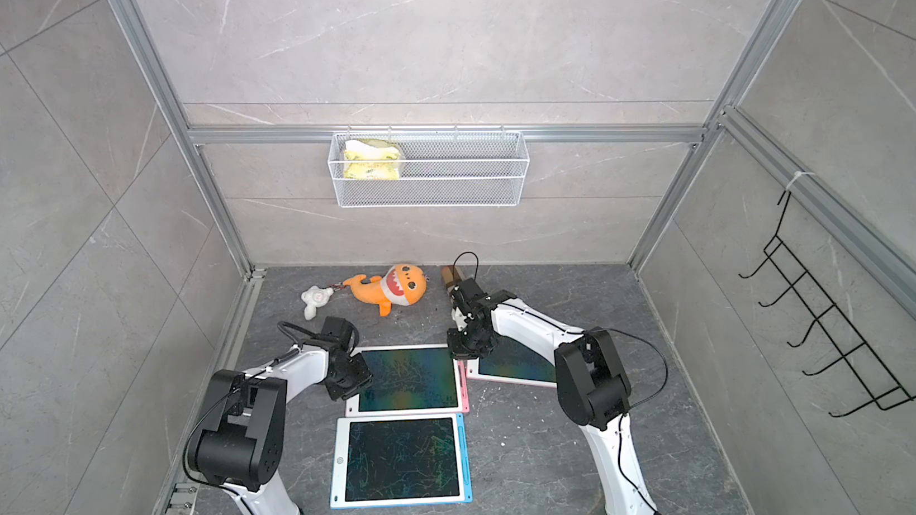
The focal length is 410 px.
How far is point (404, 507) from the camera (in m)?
0.81
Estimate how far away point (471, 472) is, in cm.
84.7
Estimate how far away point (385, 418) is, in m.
0.94
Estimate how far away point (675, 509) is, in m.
0.81
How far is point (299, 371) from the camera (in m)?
0.60
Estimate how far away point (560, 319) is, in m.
1.11
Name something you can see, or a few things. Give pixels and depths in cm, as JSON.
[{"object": "blue framed writing tablet", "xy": [383, 461], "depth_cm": 86.0}, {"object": "orange shark plush toy", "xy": [401, 284], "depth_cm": 106.9}, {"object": "white small plush toy", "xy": [314, 298], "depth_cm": 110.0}]
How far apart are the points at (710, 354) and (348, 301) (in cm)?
92.3
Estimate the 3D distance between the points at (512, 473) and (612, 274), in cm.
69.6
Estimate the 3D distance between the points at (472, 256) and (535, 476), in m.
0.49
